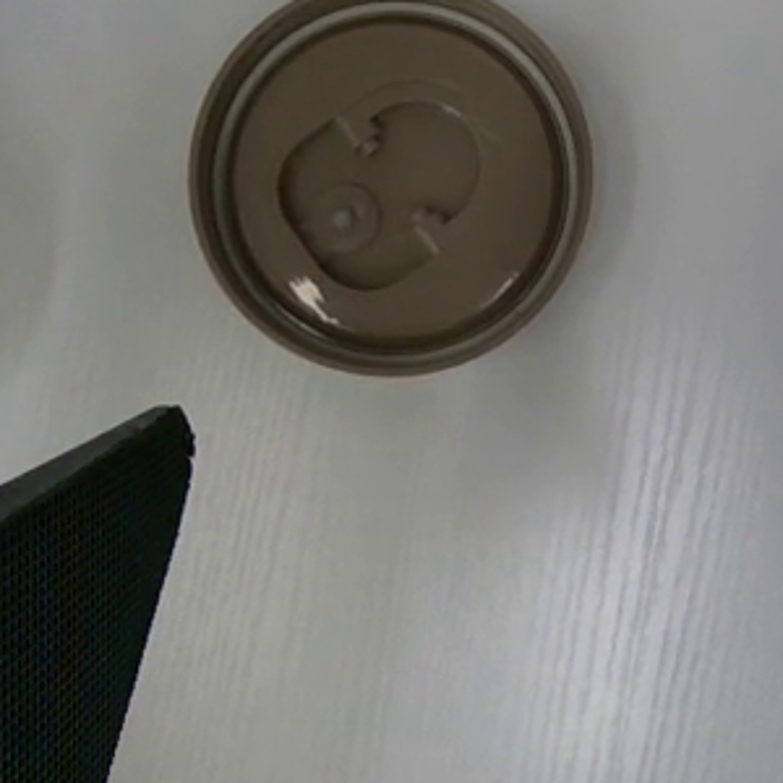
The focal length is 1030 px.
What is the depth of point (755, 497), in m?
0.311
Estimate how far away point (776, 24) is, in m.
0.318
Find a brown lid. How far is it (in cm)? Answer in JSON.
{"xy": [390, 160], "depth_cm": 30.9}
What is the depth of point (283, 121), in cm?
30.6
